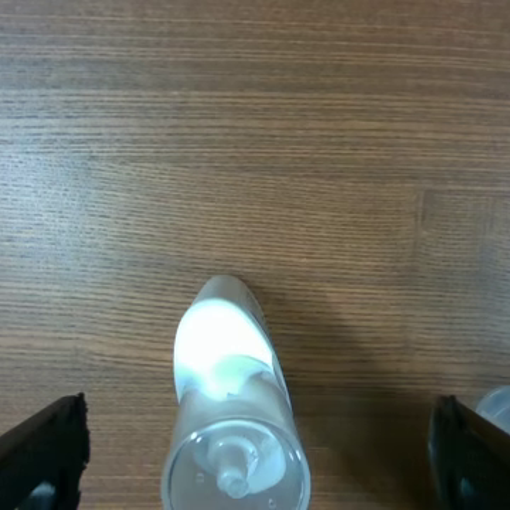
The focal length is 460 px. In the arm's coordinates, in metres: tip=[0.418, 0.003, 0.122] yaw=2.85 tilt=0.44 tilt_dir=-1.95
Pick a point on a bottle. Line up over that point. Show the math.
Bottle: pixel (234, 412)
Spot straight below the gripper: (256, 418)
Gap right in the picture: about -0.004 m
Gap up in the picture: about 0.002 m
Picture right, in the arm's axes = (cos(yaw), sin(yaw)) = (cos(2.85), sin(2.85)) = (-0.958, 0.287)
Picture up, in the arm's axes = (-sin(yaw), cos(yaw)) = (-0.287, -0.958)
Move = gap right * picture right + gap up * picture up = -0.004 * (-0.958, 0.287) + 0.002 * (-0.287, -0.958) = (0.003, -0.003) m
Goal = tip + move = (0.418, 0.003) + (0.003, -0.003) = (0.421, 0.000) m
Length of the move = sqrt(0.003^2 + (-0.003)^2) = 0.004 m
Lined up already (within 0.02 m)? 0.004 < 0.02, so yes
